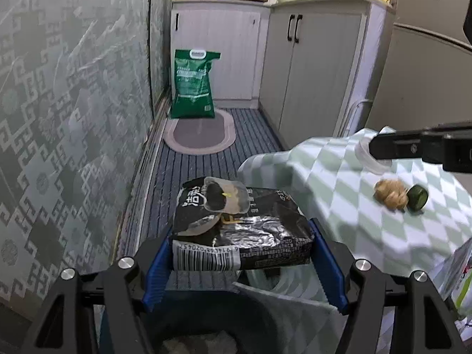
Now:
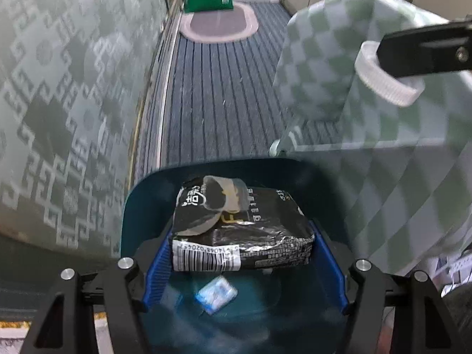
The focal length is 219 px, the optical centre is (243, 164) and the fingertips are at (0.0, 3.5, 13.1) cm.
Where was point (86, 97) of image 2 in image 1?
[75, 217]
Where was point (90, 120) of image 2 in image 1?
[77, 236]
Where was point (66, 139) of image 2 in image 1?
[59, 251]
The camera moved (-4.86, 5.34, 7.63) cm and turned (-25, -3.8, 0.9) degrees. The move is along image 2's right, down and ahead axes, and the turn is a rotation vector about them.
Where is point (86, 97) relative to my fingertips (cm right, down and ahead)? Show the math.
Match in image 1: (75, 217)
Lens distortion: too large to triangulate
Estimated depth ≈ 22.5 cm
Right of the camera ≈ -20.8 cm
Down from the camera ≈ -8.9 cm
From the fingertips = (right, down, depth) − fingertips = (-20.8, -8.9, 22.5) − (0.0, 3.5, 13.1) = (-20.8, -12.4, 9.4) cm
Would the fingertips close on that exact spot? no
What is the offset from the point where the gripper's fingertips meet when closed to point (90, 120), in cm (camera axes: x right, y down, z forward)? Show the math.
Match in image 1: (77, 236)
Lens distortion: too large to triangulate
Estimated depth ≈ 23.8 cm
Right of the camera ≈ -20.6 cm
Down from the camera ≈ -6.0 cm
From the fingertips = (right, down, depth) − fingertips = (-20.6, -6.0, 23.8) − (0.0, 3.5, 13.1) = (-20.6, -9.5, 10.7) cm
Would the fingertips close on that exact spot? no
